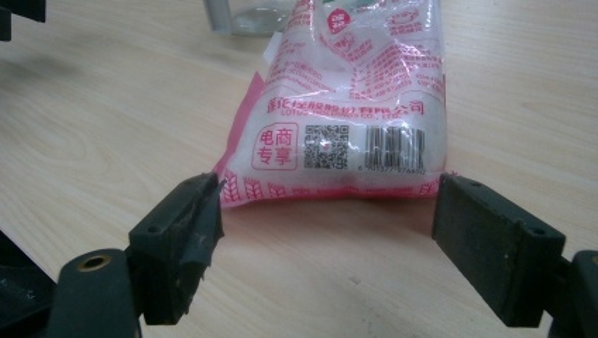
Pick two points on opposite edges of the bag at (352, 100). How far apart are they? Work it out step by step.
Real span: about 11.5 cm
Edges: (240, 105), (444, 96)
Span in the image = sqrt((444 - 240)^2 + (105 - 96)^2) = 204 px
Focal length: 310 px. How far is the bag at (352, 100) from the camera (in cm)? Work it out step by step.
Distance from the camera = focal length * real span / span in the image = 310 * 11.5 / 204 = 17.5 cm
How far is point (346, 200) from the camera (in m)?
0.178
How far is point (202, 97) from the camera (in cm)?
25.6
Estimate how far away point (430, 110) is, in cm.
15.2
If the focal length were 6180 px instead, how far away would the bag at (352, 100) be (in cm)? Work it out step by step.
Distance from the camera = focal length * real span / span in the image = 6180 * 11.5 / 204 = 348.4 cm
